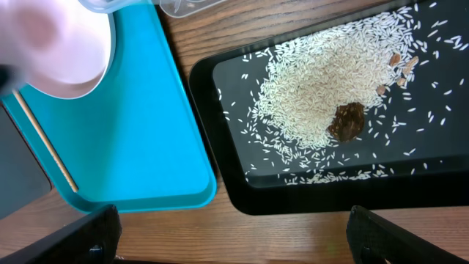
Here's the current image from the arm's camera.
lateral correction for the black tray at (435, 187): right
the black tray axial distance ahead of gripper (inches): 5
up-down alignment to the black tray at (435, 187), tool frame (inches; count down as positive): 3
